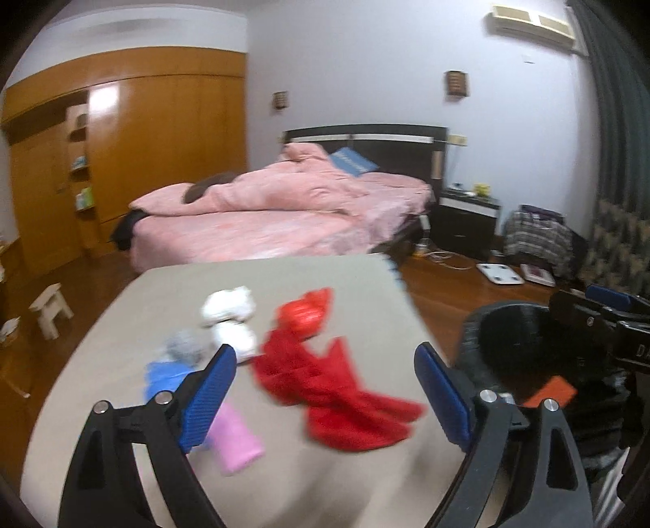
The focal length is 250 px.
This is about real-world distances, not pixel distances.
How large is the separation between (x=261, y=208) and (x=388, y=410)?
1.09 m

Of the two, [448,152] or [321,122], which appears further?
[321,122]

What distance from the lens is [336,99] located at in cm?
219.3

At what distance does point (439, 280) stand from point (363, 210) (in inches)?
27.31

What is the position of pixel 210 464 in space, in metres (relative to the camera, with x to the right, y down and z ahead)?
(-0.103, 0.168, 0.158)

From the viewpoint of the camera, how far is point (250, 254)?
0.70 m

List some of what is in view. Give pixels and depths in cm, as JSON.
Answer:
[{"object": "table", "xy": [345, 280], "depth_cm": 45.2}, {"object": "red scrap", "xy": [325, 378], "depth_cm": 22.0}]

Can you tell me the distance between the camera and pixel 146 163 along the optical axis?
2.15 metres

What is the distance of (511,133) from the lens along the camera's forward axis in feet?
4.52

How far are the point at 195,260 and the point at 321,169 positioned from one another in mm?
1036

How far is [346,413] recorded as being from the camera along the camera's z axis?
19.5 cm

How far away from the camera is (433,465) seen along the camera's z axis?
0.516 feet

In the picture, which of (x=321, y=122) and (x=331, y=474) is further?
(x=321, y=122)

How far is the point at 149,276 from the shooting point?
47.8 cm

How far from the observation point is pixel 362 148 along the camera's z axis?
2222 millimetres

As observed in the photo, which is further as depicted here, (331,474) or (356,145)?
(356,145)

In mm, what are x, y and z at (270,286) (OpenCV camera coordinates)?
(-96, 17, 434)

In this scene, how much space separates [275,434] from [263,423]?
0.02 m
